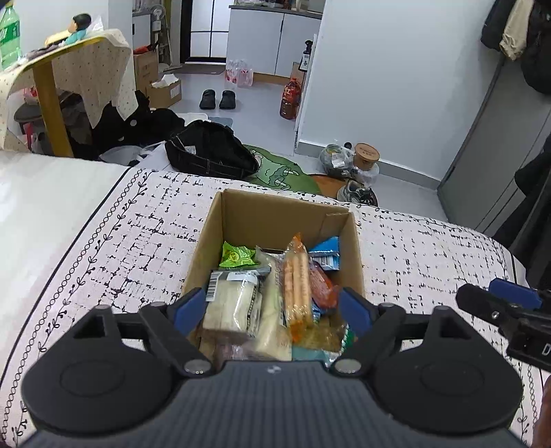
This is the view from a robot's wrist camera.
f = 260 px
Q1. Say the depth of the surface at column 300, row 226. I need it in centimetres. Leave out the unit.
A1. 30.3

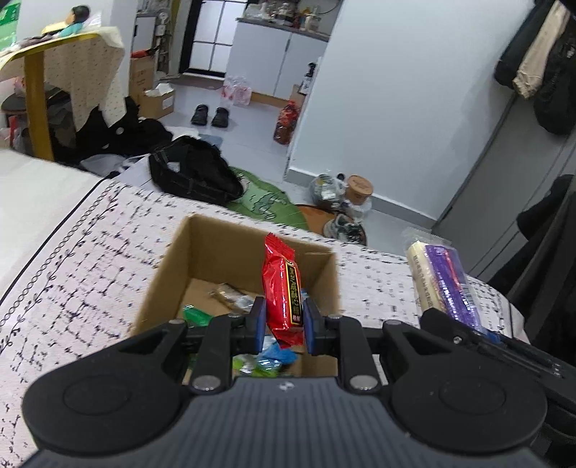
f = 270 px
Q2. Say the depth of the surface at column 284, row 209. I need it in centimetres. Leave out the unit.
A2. 118.7

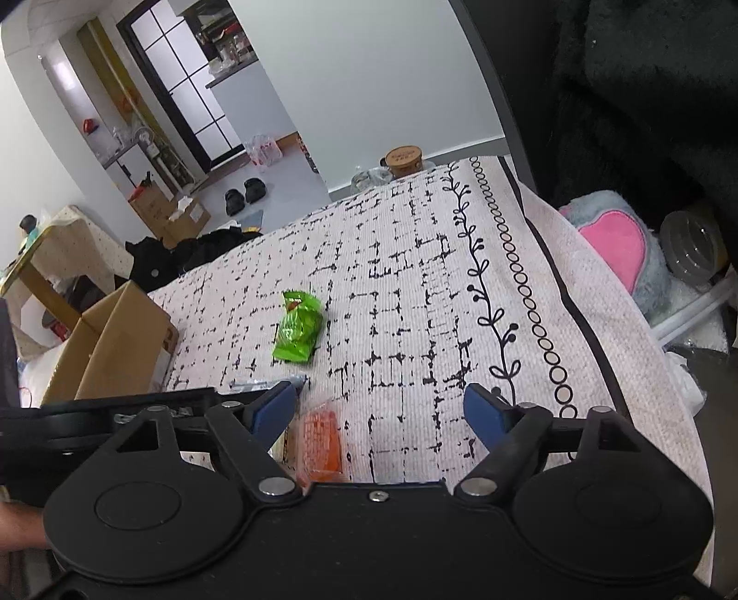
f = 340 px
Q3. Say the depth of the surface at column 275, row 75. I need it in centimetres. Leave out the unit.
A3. 101.2

